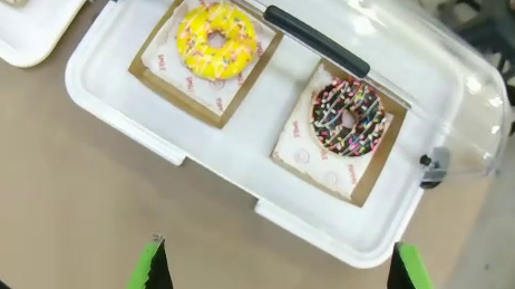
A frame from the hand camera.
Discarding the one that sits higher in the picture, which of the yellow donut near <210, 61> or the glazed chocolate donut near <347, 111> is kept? The glazed chocolate donut.
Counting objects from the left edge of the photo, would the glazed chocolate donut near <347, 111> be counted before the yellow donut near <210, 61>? No.
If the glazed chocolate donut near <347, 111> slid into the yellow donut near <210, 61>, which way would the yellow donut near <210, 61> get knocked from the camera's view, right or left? Left.
